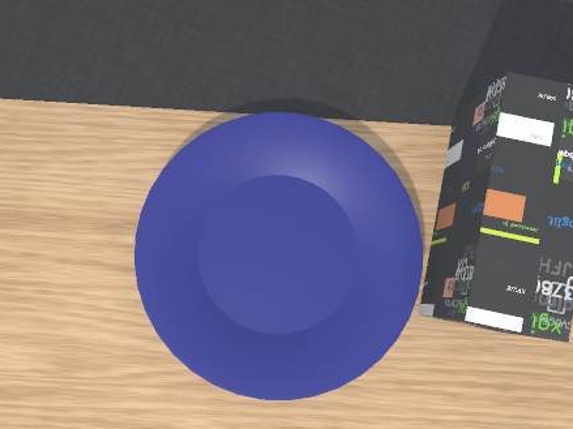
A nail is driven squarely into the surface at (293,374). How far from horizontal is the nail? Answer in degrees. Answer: 79°
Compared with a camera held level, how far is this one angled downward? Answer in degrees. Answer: 83°
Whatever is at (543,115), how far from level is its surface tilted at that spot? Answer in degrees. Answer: 0°
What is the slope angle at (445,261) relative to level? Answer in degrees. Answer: 90°
